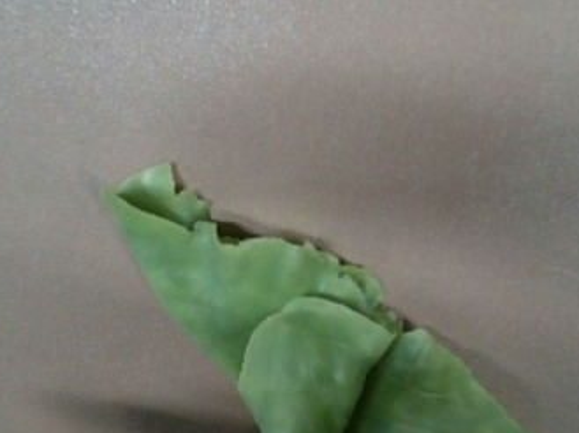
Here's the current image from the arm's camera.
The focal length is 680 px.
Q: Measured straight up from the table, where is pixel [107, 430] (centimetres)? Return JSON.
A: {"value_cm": 0.0}
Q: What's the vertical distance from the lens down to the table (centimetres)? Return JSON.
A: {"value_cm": 15.2}
